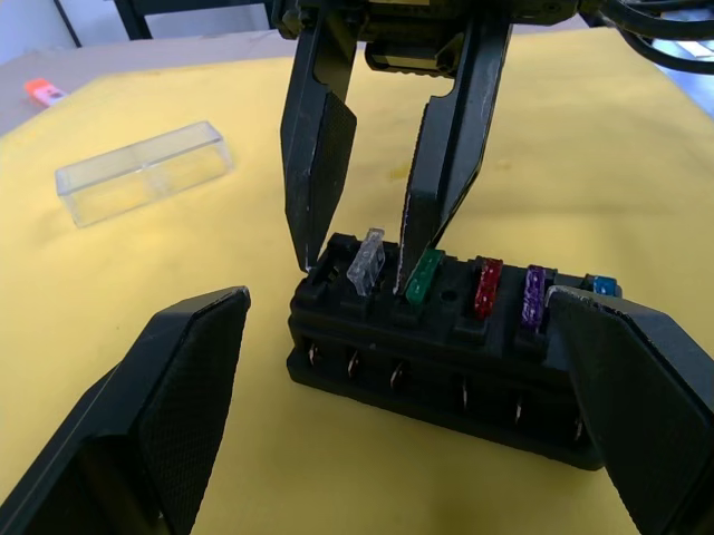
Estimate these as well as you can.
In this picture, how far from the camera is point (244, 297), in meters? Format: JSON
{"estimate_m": 0.099}
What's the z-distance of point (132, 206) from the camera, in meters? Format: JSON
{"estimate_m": 0.250}
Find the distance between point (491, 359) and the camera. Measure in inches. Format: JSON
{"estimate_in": 4.4}
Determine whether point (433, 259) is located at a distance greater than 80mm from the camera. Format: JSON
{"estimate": true}
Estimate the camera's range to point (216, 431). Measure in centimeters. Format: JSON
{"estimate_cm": 8.2}
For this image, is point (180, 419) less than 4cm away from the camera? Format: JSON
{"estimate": false}
